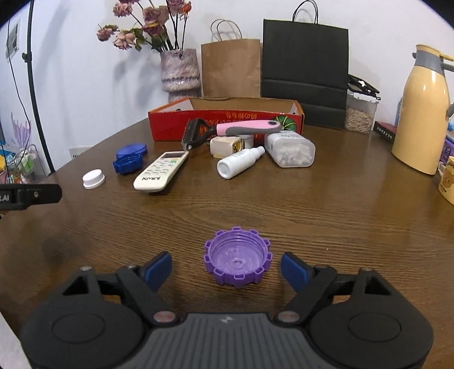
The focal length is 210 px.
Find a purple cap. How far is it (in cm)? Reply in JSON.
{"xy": [238, 257], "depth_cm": 17.1}
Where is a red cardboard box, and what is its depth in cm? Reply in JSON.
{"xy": [169, 119], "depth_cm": 41.2}
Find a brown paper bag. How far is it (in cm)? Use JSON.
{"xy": [230, 63], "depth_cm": 56.0}
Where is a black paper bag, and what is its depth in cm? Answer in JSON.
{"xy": [305, 62], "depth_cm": 46.4}
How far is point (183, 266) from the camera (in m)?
0.177
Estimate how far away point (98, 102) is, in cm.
82.0
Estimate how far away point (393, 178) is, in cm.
30.3
